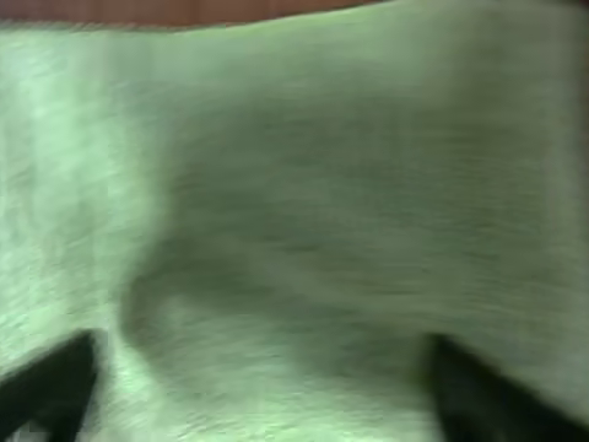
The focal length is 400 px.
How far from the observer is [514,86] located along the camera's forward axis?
92 mm

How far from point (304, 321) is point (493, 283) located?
0.046 m

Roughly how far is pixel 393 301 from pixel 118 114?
8.5 cm

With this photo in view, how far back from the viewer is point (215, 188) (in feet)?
0.331

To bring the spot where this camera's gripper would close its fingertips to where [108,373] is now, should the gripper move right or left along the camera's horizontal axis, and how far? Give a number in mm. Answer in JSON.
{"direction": "left", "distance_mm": 44}

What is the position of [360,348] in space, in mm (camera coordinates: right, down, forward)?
(16, 32, 102)

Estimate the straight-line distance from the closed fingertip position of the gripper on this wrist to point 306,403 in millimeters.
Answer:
20

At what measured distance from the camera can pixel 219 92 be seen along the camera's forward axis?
0.098m

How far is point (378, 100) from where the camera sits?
95 mm

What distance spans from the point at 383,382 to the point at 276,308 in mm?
32

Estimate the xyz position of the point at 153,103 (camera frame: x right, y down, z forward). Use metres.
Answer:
(-0.036, -0.030, 0.100)

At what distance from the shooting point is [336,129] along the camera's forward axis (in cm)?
9.7

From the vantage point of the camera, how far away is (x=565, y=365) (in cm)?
9.8

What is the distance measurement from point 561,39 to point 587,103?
0.049ft

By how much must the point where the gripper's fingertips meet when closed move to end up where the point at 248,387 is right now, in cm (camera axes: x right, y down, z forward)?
(-0.4, 1.0, 1.1)

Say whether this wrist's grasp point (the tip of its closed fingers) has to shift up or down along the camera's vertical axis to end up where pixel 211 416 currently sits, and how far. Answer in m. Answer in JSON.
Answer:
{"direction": "down", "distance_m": 0.019}

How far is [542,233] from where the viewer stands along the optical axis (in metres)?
0.095

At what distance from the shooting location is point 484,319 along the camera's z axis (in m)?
0.098

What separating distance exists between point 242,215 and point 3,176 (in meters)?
0.070

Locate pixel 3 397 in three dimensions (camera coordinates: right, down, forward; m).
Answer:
(-0.046, 0.028, 0.058)

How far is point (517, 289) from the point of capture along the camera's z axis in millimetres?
97

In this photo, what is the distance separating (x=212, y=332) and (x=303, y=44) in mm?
76
